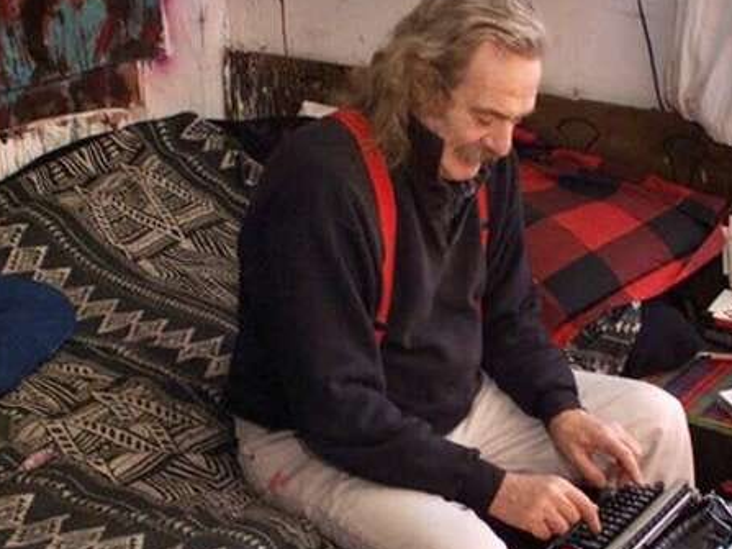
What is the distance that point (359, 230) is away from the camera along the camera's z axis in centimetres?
191

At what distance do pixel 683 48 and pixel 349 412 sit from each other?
1224mm

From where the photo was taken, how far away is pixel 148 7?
10.7ft

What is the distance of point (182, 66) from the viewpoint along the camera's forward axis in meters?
3.45

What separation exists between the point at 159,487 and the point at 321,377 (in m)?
0.41

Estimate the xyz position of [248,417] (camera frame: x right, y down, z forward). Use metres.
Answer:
(-0.20, 0.24, 2.11)

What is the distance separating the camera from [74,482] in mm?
2101

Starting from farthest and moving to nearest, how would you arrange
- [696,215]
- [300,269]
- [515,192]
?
[696,215]
[515,192]
[300,269]

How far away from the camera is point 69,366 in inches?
97.8

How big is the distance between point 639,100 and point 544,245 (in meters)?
0.52

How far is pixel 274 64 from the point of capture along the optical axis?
11.4 feet

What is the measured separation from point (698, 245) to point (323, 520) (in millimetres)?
1127

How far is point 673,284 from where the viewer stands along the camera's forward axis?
8.47 feet

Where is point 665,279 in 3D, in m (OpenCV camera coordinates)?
(0.62, 0.01, 2.55)

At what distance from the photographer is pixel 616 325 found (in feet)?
8.13

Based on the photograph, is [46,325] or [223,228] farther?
[223,228]

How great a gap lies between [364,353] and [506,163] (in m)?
0.48

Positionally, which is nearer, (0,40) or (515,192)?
(515,192)

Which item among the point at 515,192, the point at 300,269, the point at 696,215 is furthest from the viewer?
the point at 696,215

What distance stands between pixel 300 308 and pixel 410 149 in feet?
1.03

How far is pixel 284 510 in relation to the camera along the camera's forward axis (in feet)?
6.60

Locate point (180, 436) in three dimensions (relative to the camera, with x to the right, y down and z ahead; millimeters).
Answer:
(-332, 293, 2253)

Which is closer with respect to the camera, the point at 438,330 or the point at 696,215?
the point at 438,330
